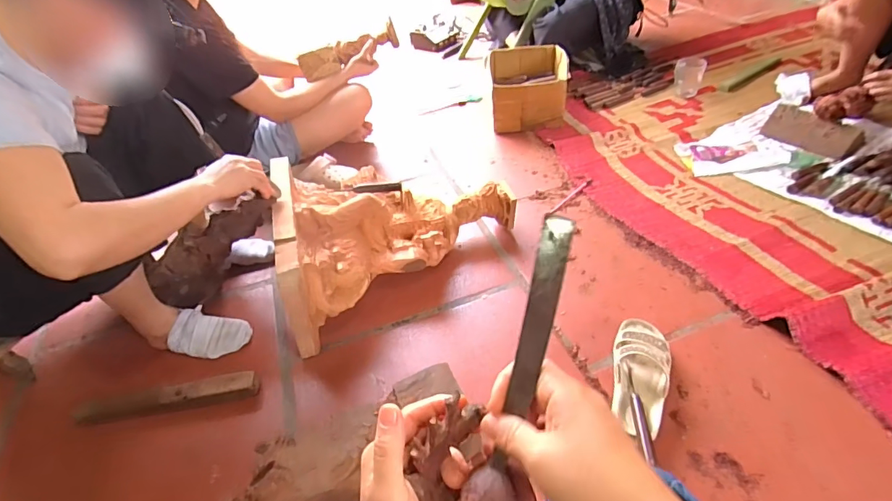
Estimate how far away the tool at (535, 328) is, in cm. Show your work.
Edges: (561, 215), (515, 415)
True size parallel to the image plane ≈ 13.4 cm
Apparent size = √((561 - 515)² + (415 - 215)²) = 205 px
Focal length ≈ 460 px
Distance from the camera = focal length · true size / apparent size = 460 · 13.4 / 205 = 30.1 cm
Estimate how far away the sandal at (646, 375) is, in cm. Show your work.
Edges: (638, 318), (636, 436)
True size parallel to the image plane ≈ 20.0 cm
Apparent size = √((638 - 636)² + (436 - 318)²) = 118 px
Distance from the camera = focal length · true size / apparent size = 460 · 20.0 / 118 = 78.0 cm
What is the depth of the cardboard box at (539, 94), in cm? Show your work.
Edges: (528, 45), (528, 130)
True size parallel to the image plane ≈ 28.0 cm
Apparent size = 130 - 45 = 85 px
Distance from the camera = focal length · true size / apparent size = 460 · 28.0 / 85 = 151.5 cm
